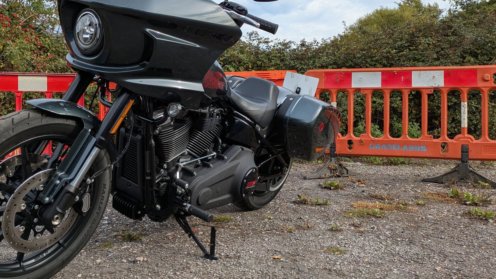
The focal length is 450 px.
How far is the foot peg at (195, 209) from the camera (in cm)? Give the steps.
Edges: (173, 200), (213, 219)
Physical span ≈ 19.1 cm
Span in the image = √((213 - 173)² + (219 - 200)²) = 44 px
Distance = focal length × physical span / span in the image = 450 × 19.1 / 44 = 195.3 cm
